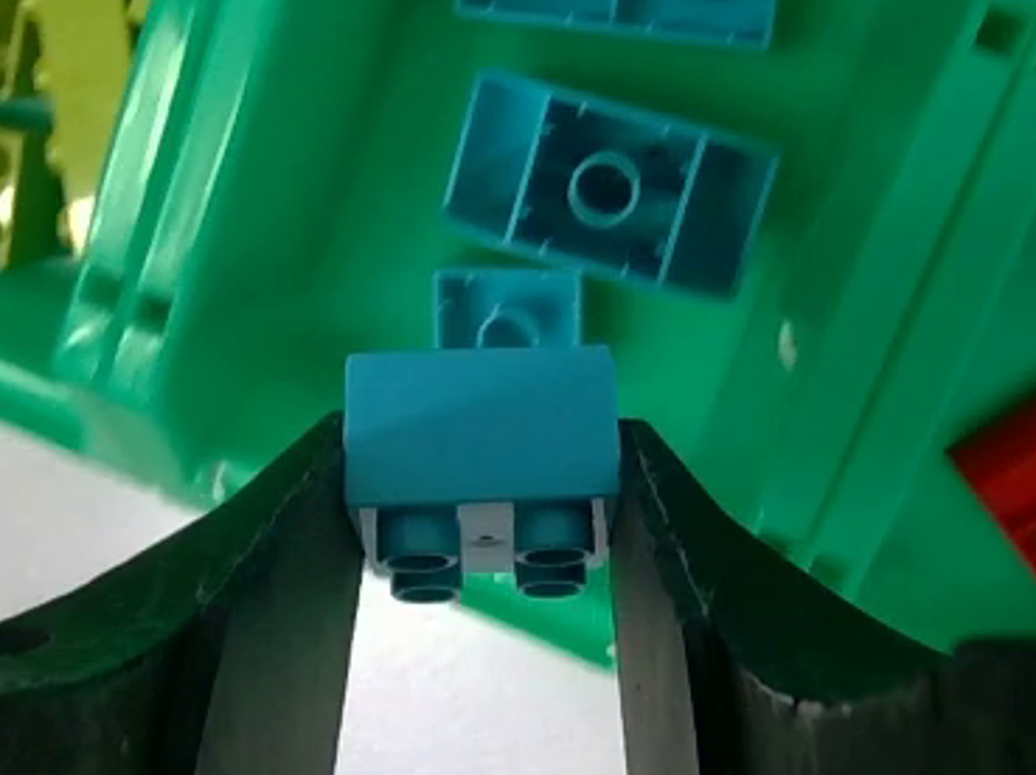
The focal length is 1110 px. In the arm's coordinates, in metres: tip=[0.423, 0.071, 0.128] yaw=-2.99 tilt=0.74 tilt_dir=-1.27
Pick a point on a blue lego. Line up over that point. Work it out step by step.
Blue lego: pixel (481, 442)
Going straight down, the gripper lands at: (488, 445)
Gap right in the image ≈ 0.002 m
Gap up in the image ≈ 0.005 m
Image right, in the arm's axes = (cos(yaw), sin(yaw)) = (cos(-2.99), sin(-2.99)) = (-0.989, -0.151)
Image up, in the arm's axes = (-sin(yaw), cos(yaw)) = (0.151, -0.989)
Move = gap right * image right + gap up * image up = 0.002 * (-0.989, -0.151) + 0.005 * (0.151, -0.989) = (-0.001, -0.005) m
New position = tip + move = (0.423, 0.071) + (-0.001, -0.005) = (0.422, 0.066) m
Distance to move = sqrt((-0.001)^2 + (-0.005)^2) = 0.005 m
Lined up before moving (within 0.02 m)? 0.005 < 0.02, so yes
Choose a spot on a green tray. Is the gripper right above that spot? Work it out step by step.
Green tray: pixel (259, 63)
Going straight down, the gripper lands at: (488, 445)
Gap right in the image ≈ -0.042 m
Gap up in the image ≈ 0.053 m
Image right, in the arm's axes = (cos(yaw), sin(yaw)) = (cos(-2.99), sin(-2.99)) = (-0.989, -0.151)
Image up, in the arm's axes = (-sin(yaw), cos(yaw)) = (0.151, -0.989)
Move = gap right * image right + gap up * image up = -0.042 * (-0.989, -0.151) + 0.053 * (0.151, -0.989) = (0.050, -0.046) m
New position = tip + move = (0.423, 0.071) + (0.050, -0.046) = (0.473, 0.025) m
Distance to move = sqrt(0.050^2 + (-0.046)^2) = 0.068 m
Lined up (within 0.02 m)? 0.068 >= 0.02, so no
